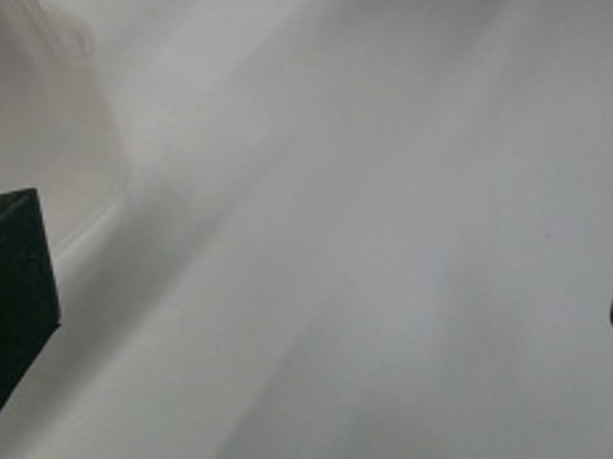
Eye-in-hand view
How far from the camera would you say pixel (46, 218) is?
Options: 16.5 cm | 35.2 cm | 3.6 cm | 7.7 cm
16.5 cm

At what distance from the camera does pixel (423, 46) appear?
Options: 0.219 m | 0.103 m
0.219 m

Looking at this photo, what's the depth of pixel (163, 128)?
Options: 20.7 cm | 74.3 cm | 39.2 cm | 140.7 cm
20.7 cm

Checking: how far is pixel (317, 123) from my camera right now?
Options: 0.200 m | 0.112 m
0.200 m

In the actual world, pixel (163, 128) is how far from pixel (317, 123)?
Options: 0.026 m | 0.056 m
0.056 m

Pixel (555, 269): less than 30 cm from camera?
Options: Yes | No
Yes

